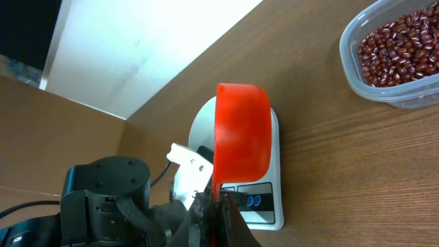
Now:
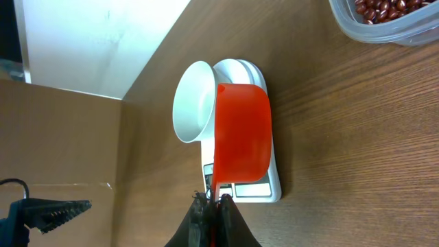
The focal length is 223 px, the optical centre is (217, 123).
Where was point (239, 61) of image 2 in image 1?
hidden
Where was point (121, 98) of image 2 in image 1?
[125, 118]
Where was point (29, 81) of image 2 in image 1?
[43, 87]
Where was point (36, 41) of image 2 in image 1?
[65, 54]
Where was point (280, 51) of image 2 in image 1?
[293, 97]
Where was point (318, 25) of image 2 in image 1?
[328, 82]
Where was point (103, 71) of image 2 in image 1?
[117, 90]
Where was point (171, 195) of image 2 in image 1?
hidden
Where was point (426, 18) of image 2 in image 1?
[414, 89]
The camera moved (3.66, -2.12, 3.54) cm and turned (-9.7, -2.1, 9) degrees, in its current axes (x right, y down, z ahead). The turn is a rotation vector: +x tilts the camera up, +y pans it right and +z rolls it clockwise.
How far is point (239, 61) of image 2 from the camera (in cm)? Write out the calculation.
In image 1: hidden, so can't triangulate
Depth ≈ 33.2 cm
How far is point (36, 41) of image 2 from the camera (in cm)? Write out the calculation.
In image 1: (65, 54)
Lens distortion: small
Corrected for the turn = (65, 54) rotated by (9.7, 2.1, -9) degrees = (56, 38)
Parallax in x = 56 - 36 = 20 px
Pixels from centre = 56 - 217 = -161 px
Depth = (focal length * move right - pixels from centre * move ahead) / parallax = (223 * 3.66 - (-161) * 3.54) / 20 = (816.18 - (-569.94)) / 20 = 1386.12 / 20 = 69.3 cm
